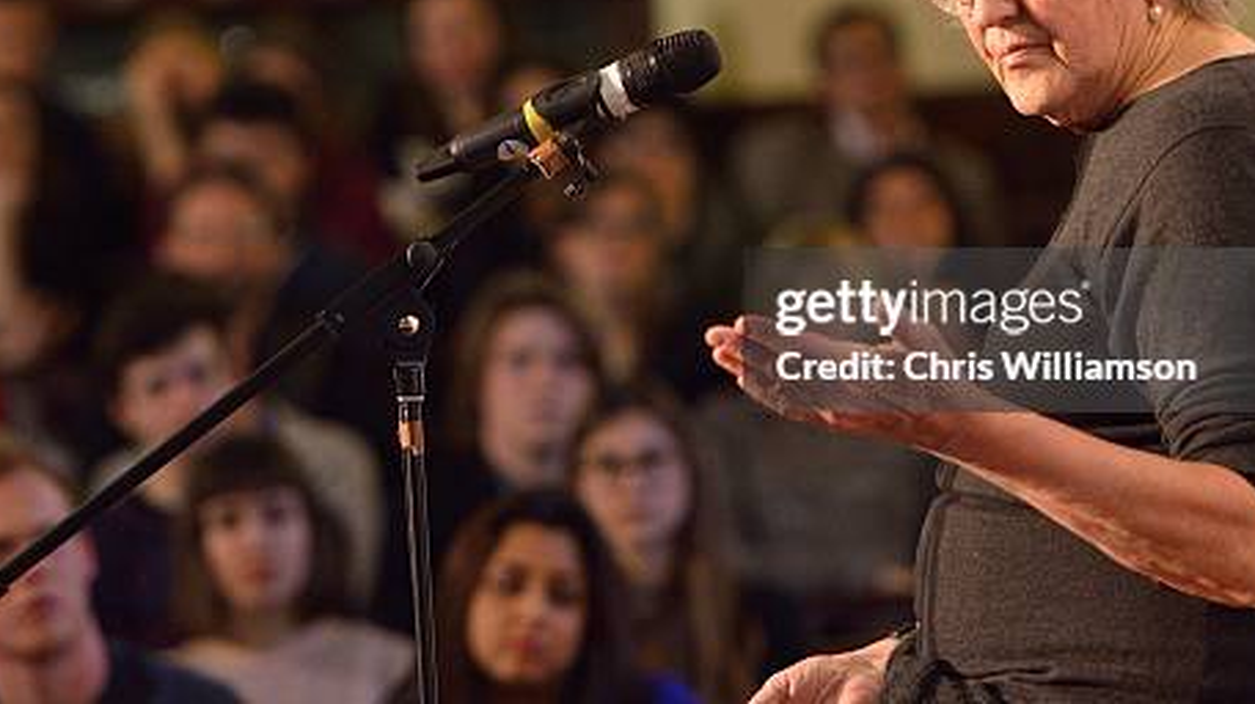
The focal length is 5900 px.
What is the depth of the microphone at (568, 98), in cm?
443.4
